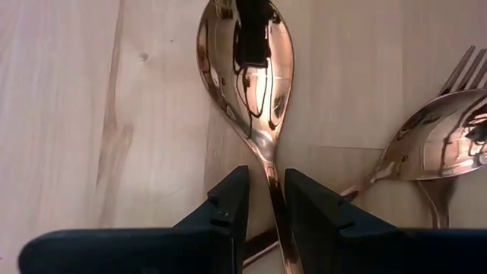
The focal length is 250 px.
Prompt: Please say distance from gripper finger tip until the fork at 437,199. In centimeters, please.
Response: about 8 cm

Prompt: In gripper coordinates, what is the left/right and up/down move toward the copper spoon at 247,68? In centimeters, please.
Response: left 1 cm, up 5 cm

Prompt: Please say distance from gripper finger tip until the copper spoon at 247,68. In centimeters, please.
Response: about 5 cm

